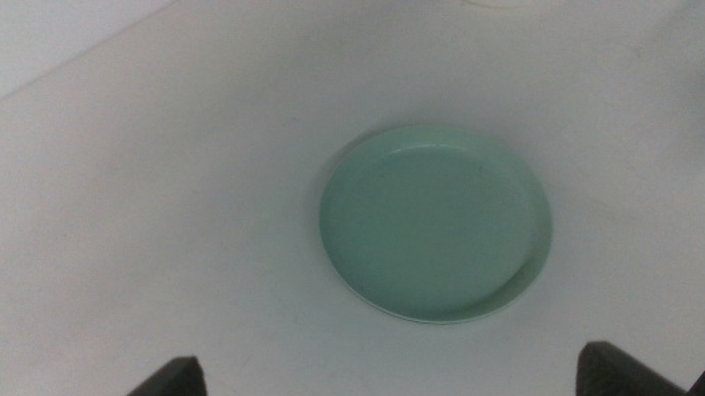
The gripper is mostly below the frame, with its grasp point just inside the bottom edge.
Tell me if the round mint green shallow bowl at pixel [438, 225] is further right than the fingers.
yes

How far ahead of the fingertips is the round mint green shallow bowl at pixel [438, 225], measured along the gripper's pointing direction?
Looks like 36.8 cm.

